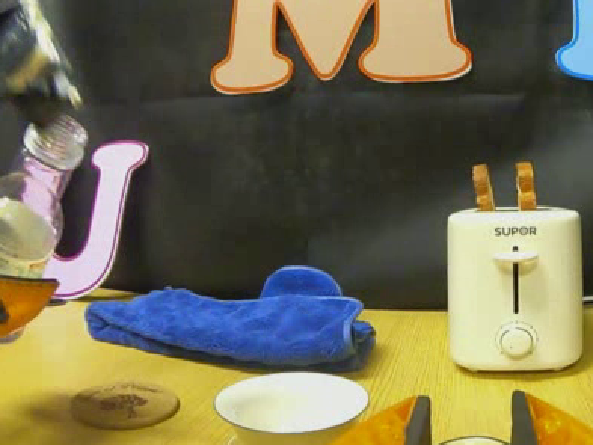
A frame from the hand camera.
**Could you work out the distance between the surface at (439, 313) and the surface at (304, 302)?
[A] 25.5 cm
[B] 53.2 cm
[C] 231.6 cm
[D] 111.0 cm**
[A] 25.5 cm

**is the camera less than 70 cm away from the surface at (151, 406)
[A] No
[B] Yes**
[B] Yes

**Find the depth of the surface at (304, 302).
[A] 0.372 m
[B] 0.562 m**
[B] 0.562 m

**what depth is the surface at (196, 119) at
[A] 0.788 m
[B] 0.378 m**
[A] 0.788 m

